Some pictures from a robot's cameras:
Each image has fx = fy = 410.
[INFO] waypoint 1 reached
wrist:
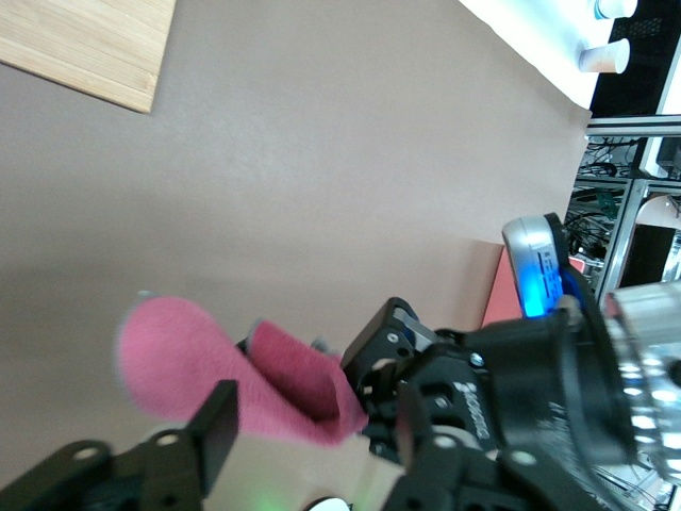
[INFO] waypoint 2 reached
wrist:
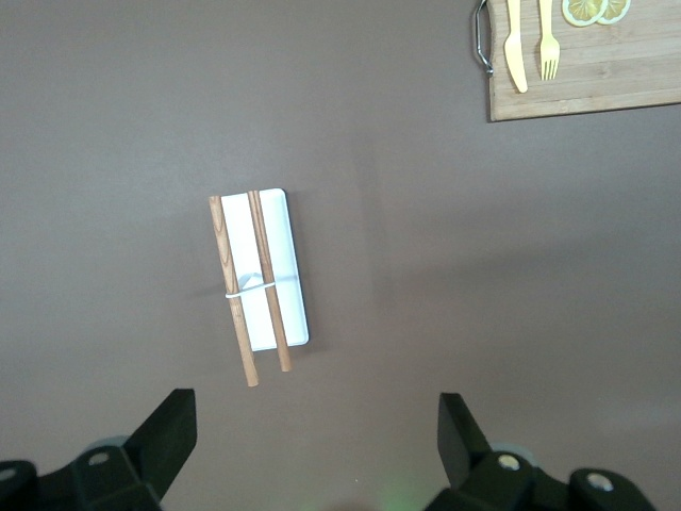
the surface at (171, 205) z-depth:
607 millimetres
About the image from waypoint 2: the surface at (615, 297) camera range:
646 millimetres
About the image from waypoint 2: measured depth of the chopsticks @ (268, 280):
528 millimetres
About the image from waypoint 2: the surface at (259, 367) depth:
654 millimetres
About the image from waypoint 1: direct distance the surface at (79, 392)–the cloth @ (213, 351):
393 millimetres
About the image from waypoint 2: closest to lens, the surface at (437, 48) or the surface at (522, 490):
the surface at (522, 490)
